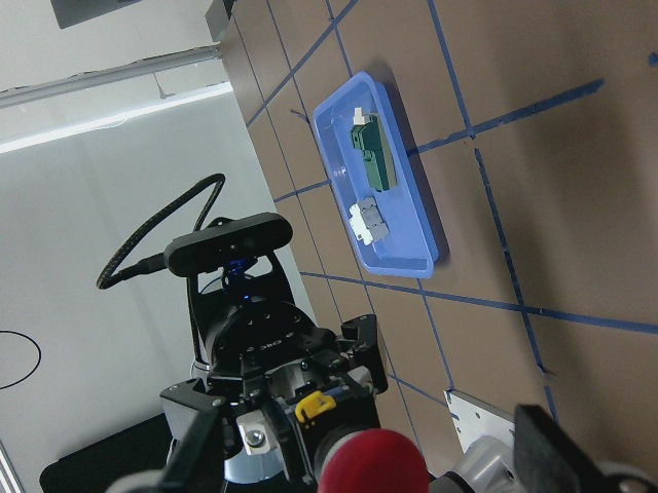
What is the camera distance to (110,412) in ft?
6.79

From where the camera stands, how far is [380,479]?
150 millimetres

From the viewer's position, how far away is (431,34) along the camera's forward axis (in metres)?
0.58

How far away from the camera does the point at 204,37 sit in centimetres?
151.8

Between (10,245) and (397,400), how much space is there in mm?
1706

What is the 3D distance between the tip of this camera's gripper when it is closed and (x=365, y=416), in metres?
0.04

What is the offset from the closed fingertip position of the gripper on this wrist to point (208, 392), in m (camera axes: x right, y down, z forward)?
(-0.081, 0.022, 0.102)

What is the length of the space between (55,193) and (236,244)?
1990mm

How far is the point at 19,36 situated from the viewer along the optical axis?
1.42 meters

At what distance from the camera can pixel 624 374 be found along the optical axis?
506 millimetres

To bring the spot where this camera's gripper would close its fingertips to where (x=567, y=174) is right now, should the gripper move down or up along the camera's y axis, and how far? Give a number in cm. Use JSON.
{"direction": "up", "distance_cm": 13.0}

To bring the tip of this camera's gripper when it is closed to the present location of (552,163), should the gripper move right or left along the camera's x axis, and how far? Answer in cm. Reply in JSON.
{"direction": "right", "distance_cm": 21.3}

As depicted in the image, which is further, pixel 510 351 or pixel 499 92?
pixel 510 351

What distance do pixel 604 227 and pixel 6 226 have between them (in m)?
2.16

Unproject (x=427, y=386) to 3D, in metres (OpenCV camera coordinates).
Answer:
(0.187, 0.292, 0.967)

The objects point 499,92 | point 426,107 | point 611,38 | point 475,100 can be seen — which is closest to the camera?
point 611,38

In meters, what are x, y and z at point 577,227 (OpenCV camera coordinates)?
(0.251, -0.017, 0.491)

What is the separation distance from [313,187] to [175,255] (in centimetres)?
84.8

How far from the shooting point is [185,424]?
9.26 inches

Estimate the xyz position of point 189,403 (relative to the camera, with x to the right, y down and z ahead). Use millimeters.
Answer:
(-74, 81, 241)

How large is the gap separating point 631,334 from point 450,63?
359mm

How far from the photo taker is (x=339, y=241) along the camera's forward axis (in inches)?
43.64

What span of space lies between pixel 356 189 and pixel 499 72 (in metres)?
0.45

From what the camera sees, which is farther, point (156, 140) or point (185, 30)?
point (156, 140)

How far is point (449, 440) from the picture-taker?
960 millimetres

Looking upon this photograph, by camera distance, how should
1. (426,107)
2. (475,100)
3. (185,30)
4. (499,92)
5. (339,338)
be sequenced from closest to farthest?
(339,338)
(499,92)
(475,100)
(426,107)
(185,30)

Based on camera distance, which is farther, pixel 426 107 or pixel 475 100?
pixel 426 107
